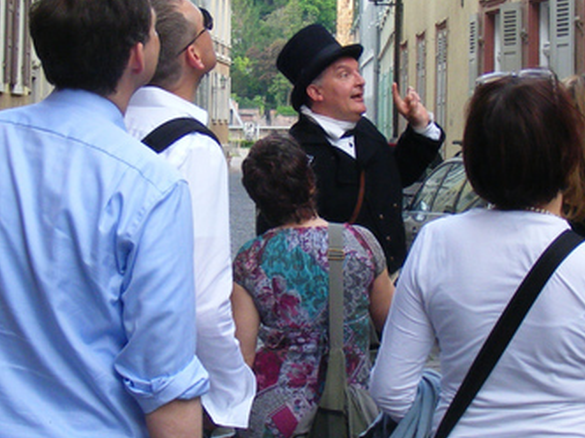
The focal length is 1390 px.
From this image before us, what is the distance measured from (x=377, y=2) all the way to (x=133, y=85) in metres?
27.7

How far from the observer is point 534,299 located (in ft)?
9.14

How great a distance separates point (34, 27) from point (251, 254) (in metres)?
1.29

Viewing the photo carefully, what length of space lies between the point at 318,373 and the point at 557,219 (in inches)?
41.5

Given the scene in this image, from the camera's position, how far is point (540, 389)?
283cm

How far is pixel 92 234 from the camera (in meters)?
2.46

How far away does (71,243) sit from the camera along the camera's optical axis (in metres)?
2.47

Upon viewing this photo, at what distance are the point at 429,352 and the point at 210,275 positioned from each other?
497 millimetres

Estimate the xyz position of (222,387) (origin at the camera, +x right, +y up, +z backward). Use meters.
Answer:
(-0.15, -0.37, -3.06)

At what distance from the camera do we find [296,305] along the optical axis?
3.70 metres

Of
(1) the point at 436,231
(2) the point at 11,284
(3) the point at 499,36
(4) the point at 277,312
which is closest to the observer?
(2) the point at 11,284

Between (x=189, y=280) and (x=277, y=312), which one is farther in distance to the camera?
(x=277, y=312)

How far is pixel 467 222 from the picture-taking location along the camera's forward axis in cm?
290

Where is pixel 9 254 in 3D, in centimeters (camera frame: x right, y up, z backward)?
(-51, -6, -249)

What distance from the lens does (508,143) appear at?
286 cm

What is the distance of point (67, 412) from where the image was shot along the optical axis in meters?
2.49

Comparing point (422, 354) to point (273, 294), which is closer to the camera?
point (422, 354)

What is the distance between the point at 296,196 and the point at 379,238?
781 mm

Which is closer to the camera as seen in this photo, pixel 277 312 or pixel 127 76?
pixel 127 76

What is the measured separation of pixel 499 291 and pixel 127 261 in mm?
789

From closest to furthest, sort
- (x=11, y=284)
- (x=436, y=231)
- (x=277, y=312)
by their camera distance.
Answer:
(x=11, y=284)
(x=436, y=231)
(x=277, y=312)

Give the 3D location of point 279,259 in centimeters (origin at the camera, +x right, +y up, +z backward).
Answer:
(-4, -11, -371)

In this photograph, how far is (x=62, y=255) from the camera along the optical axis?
247 centimetres
